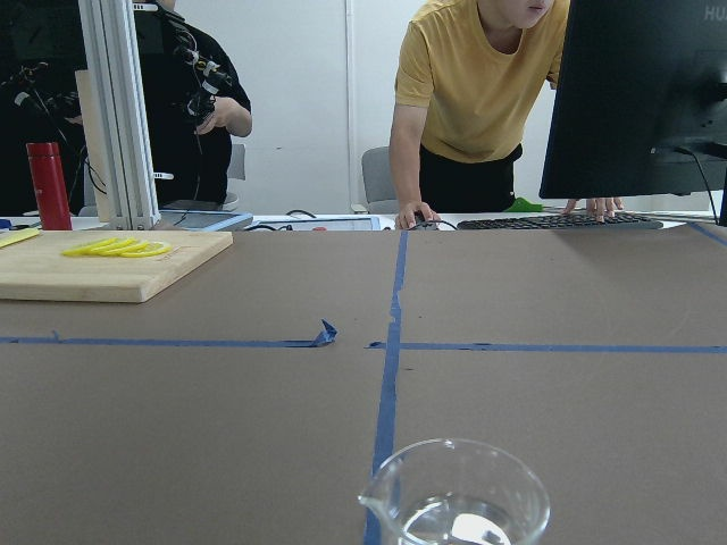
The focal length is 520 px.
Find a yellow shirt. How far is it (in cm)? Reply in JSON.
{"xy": [478, 91], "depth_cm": 145.6}
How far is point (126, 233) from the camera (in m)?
0.71
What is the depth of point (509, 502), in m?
0.17
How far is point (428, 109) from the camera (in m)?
1.54
